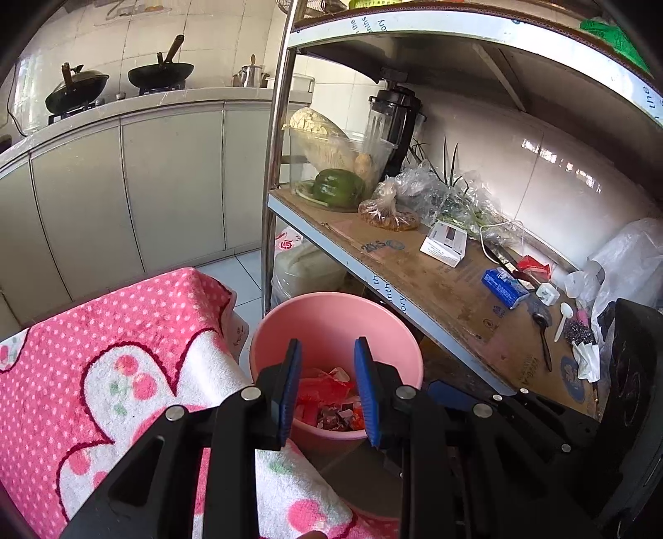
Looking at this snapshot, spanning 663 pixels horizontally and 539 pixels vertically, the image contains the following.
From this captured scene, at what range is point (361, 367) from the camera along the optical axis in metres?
0.100

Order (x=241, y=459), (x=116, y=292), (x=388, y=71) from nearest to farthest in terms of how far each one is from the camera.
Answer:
(x=241, y=459) < (x=116, y=292) < (x=388, y=71)

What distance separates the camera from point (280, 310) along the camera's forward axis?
353 millimetres

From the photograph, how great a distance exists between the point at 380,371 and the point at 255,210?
111.7cm

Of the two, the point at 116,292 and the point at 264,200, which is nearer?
the point at 116,292

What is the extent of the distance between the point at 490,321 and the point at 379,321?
170 millimetres

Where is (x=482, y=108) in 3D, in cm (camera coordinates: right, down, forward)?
(38.3, -43.4, 43.9)

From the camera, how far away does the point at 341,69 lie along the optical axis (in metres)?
0.722

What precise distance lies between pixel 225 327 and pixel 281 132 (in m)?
0.424

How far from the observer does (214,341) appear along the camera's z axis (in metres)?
0.240

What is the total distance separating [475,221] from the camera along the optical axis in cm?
47.7

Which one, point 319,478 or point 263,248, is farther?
point 263,248

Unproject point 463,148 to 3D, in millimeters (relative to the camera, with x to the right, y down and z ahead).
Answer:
(352, -349, 534)

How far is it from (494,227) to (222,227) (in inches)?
39.76

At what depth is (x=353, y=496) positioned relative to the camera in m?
0.423

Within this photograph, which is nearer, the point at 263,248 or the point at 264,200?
the point at 264,200

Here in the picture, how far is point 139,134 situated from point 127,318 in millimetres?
744

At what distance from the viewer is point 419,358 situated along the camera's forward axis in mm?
313

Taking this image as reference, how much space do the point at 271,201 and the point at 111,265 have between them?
30.53 inches

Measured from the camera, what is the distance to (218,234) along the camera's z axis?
3.405 ft

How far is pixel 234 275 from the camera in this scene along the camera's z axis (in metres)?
1.073

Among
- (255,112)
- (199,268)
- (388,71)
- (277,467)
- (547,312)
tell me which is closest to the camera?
(277,467)

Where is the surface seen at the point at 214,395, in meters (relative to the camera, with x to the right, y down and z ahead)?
(-0.106, 0.104, 0.202)
